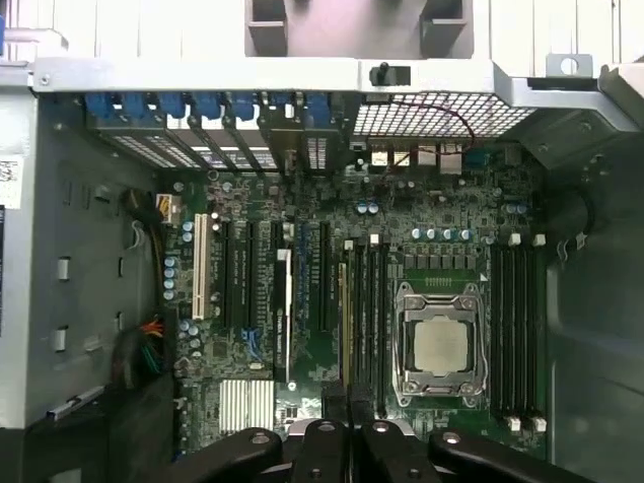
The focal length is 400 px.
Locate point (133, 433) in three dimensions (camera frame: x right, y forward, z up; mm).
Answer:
(-118, 247, -121)

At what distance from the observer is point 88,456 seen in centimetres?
21.0

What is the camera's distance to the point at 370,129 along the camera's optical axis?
0.964 feet

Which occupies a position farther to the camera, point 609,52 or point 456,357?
point 609,52

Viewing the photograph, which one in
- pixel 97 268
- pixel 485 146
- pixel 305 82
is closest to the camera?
pixel 305 82

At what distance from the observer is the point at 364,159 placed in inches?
13.37

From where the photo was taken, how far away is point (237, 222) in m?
0.340

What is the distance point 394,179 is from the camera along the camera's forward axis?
341 mm

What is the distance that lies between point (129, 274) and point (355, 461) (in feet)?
0.763

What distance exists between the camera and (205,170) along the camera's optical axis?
13.46 inches

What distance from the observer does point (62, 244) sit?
0.217 meters

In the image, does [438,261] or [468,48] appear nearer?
[438,261]

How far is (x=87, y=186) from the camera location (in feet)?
0.786

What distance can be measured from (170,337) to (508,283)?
0.280m

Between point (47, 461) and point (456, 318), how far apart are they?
0.934 ft

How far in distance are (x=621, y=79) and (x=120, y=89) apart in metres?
0.245

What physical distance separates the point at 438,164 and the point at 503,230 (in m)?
0.084

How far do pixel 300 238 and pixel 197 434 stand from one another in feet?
0.607

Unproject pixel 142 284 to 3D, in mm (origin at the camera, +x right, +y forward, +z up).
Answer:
(-140, 311, -34)

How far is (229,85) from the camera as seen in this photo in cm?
19.2

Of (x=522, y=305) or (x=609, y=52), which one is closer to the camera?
(x=522, y=305)

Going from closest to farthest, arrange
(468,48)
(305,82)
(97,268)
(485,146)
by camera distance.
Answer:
1. (305,82)
2. (97,268)
3. (485,146)
4. (468,48)

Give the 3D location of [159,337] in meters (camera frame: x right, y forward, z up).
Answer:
(-0.127, 0.312, -0.075)
